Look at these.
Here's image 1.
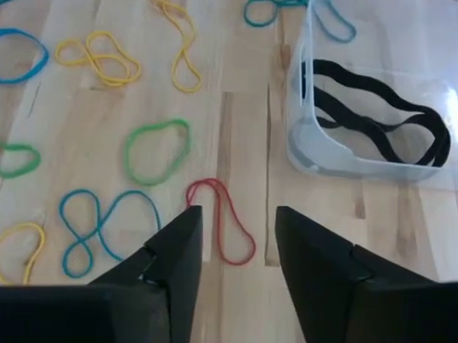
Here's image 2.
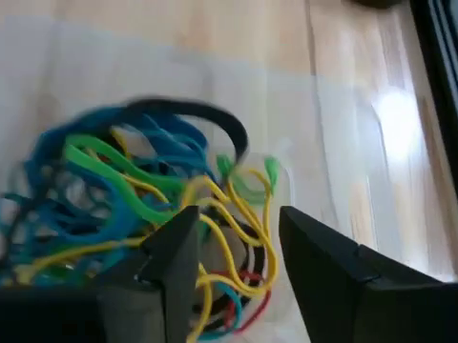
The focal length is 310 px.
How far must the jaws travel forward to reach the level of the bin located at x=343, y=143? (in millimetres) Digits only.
158

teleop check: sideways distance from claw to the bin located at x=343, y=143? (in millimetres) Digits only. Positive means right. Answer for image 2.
95

